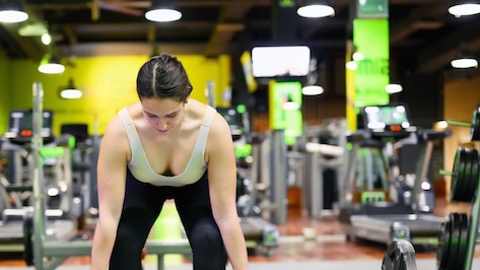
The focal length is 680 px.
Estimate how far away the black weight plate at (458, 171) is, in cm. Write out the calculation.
Endpoints: (459, 147), (457, 202)
Real size ≈ 26.5 cm
Size in pixels = √((459 − 457)² + (202 − 147)²) = 55 px
Depth = focal length × real size ÷ size in pixels = 680 × 26.5 ÷ 55 = 327.6 cm
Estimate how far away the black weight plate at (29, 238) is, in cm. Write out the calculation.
Endpoints: (28, 216), (28, 265)
Real size ≈ 30.8 cm
Size in pixels = 265 − 216 = 49 px
Depth = focal length × real size ÷ size in pixels = 680 × 30.8 ÷ 49 = 427.4 cm
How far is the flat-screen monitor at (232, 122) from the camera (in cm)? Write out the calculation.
Endpoints: (220, 107), (238, 138)
Real size ≈ 33.8 cm
Size in pixels = √((238 − 220)² + (138 − 107)²) = 36 px
Depth = focal length × real size ÷ size in pixels = 680 × 33.8 ÷ 36 = 638.4 cm
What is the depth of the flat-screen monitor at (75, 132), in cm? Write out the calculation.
Endpoints: (60, 133), (88, 133)
Real size ≈ 36.6 cm
Size in pixels = 88 − 60 = 28 px
Depth = focal length × real size ÷ size in pixels = 680 × 36.6 ÷ 28 = 888.9 cm
